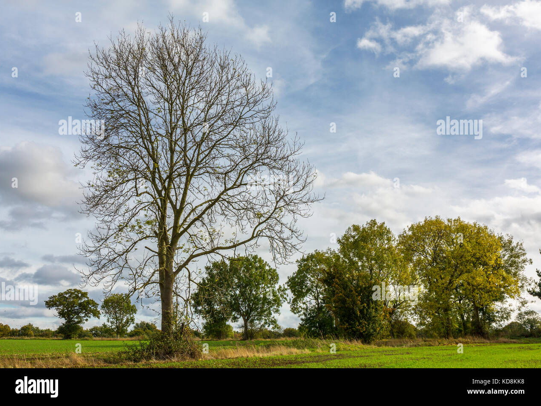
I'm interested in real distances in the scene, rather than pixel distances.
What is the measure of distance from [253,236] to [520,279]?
1603 inches

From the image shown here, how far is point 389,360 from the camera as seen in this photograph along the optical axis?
15.9m

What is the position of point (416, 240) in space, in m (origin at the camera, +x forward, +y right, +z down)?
(41.31, 16.54, 4.20)

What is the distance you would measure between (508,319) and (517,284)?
576 cm

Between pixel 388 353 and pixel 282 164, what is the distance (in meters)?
12.4

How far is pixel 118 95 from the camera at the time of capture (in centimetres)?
1783

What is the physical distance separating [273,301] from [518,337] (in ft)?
91.4

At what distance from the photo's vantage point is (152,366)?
44.6 feet

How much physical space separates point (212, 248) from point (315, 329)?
26.4 meters

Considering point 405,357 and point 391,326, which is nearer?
point 405,357

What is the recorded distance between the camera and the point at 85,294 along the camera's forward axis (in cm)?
4592

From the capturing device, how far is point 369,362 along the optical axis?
15.1 m

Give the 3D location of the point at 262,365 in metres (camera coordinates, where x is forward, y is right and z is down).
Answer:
(13.68, -0.32, 6.10)

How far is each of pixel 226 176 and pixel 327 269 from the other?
857 inches

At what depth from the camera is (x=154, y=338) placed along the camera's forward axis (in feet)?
53.3

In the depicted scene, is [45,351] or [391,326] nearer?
[45,351]

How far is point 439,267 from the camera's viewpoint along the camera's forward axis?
39.5 meters

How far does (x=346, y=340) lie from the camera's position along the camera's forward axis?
29.4 metres

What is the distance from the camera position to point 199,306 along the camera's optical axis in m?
17.0

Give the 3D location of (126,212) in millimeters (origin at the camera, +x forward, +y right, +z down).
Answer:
(16783, -6624, 441)
